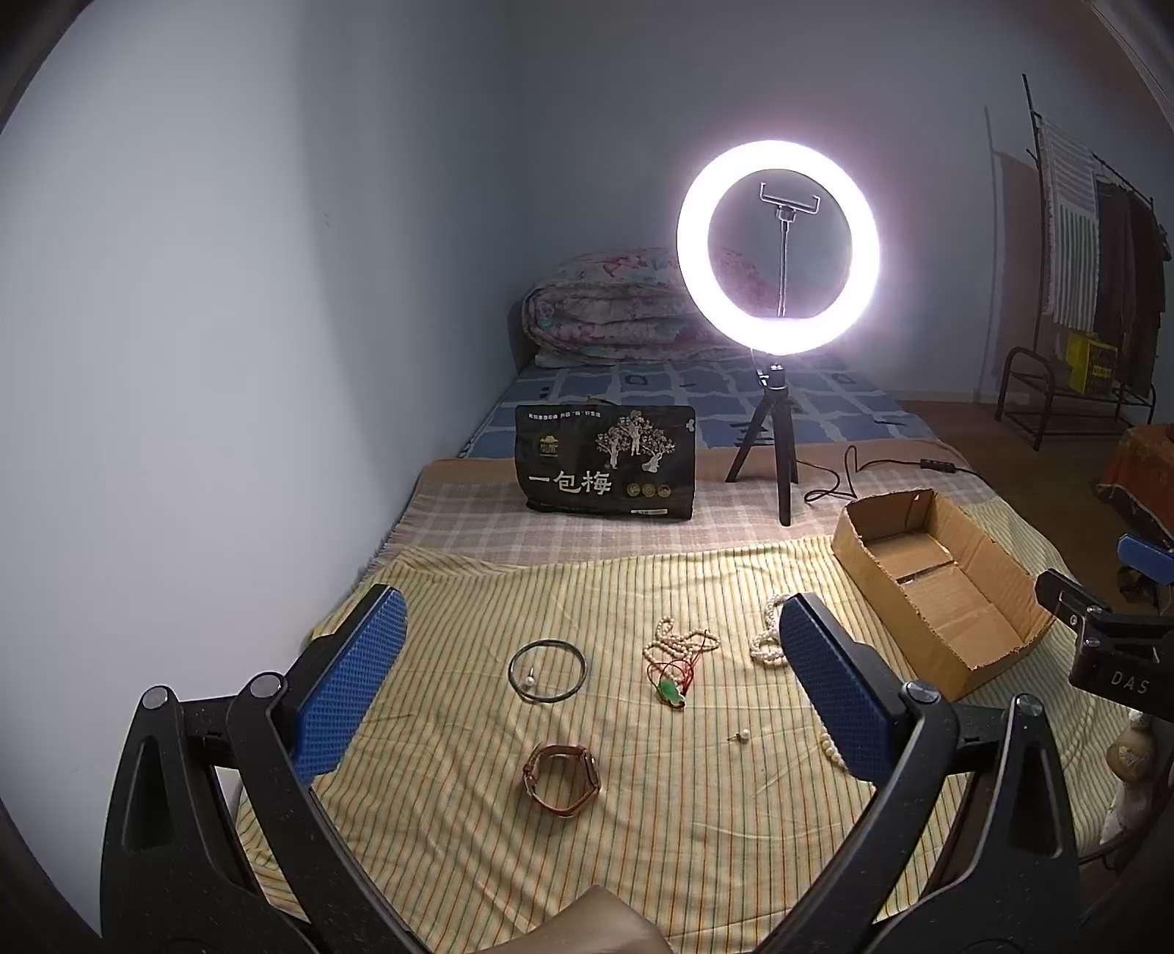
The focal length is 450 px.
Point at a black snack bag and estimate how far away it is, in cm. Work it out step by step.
Pixel: (585, 459)
Endpoints: (515, 456), (694, 462)
Span in pixels = √((694 - 515)² + (462 - 456)²) = 179 px
Real span ≈ 23.7 cm
Depth = focal length × real span / span in pixels = 450 × 23.7 / 179 = 59.6 cm
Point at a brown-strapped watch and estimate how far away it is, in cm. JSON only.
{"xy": [544, 753], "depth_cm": 29.9}
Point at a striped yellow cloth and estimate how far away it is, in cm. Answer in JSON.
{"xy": [711, 833], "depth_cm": 23.4}
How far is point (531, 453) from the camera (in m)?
0.605
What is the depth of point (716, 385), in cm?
110.2
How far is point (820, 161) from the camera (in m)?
0.382
